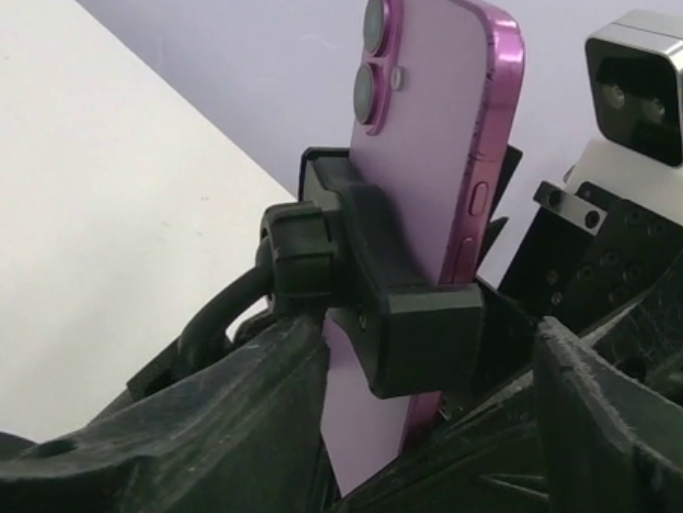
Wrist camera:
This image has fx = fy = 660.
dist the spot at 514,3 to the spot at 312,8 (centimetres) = 19.2
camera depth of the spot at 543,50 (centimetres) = 61.8
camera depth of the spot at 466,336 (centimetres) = 13.8
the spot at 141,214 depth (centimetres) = 48.2
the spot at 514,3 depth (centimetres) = 60.3
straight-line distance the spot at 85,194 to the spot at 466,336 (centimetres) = 37.4
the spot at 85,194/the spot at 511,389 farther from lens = spot at 85,194
